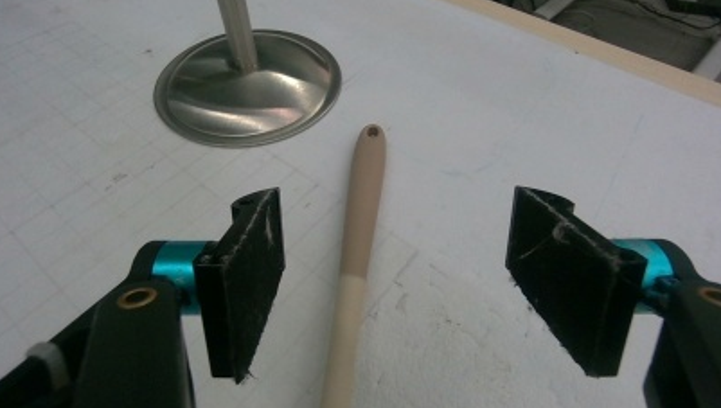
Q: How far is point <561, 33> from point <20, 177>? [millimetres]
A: Close to 453 millimeters.
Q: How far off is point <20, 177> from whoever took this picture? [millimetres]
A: Its depth is about 252 millimeters.
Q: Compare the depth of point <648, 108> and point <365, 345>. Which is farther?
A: Point <648, 108> is further away.
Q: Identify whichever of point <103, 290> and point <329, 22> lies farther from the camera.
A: It would be point <329, 22>.
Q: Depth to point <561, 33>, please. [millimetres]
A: Looks like 368 millimeters.
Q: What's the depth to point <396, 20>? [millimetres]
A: About 374 millimeters from the camera.
